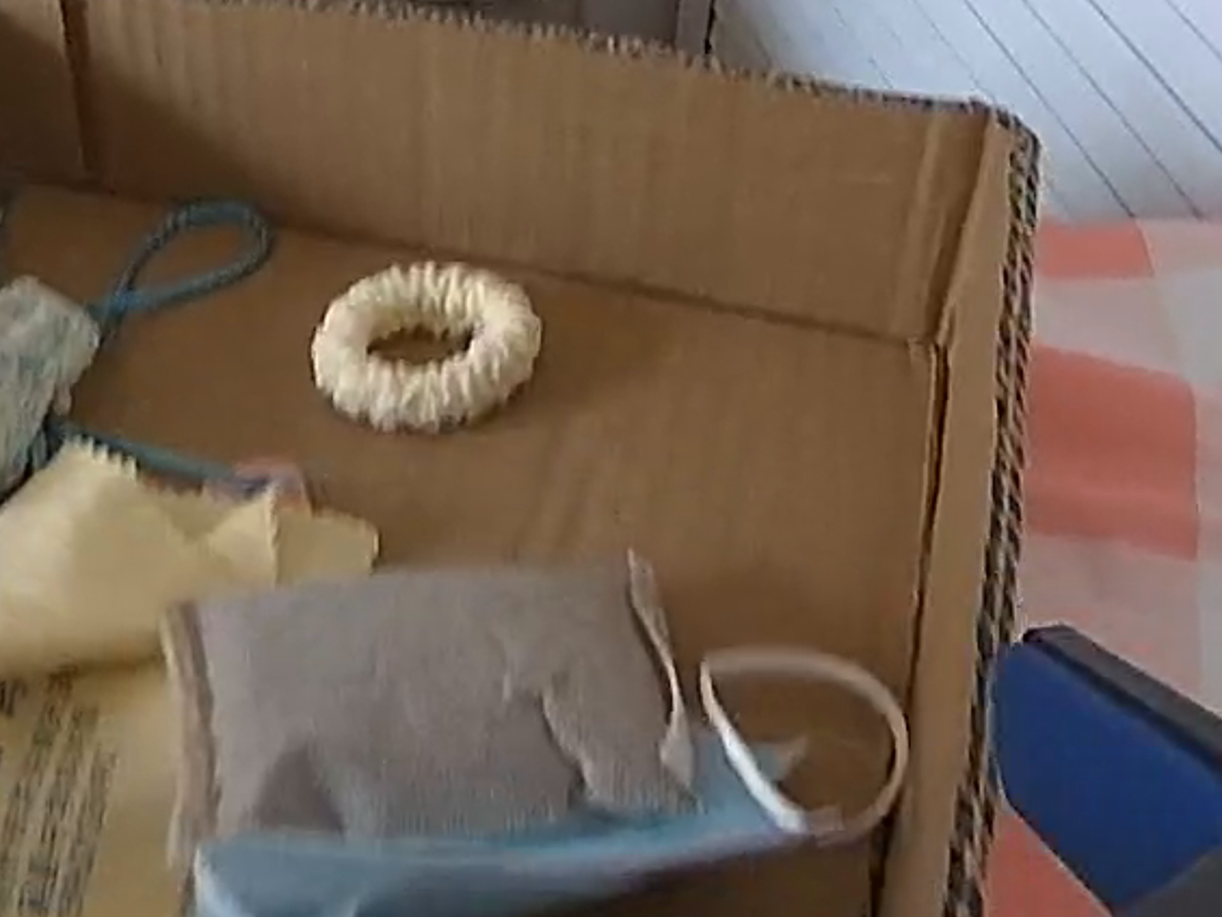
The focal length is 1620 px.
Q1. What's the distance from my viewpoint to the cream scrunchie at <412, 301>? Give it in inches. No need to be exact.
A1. 14

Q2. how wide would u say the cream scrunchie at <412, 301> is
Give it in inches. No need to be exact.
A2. 2

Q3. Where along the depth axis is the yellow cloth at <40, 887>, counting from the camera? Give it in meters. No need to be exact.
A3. 0.24

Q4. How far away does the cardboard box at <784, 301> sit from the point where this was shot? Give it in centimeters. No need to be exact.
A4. 36

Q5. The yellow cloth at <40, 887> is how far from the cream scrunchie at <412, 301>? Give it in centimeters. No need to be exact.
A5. 15

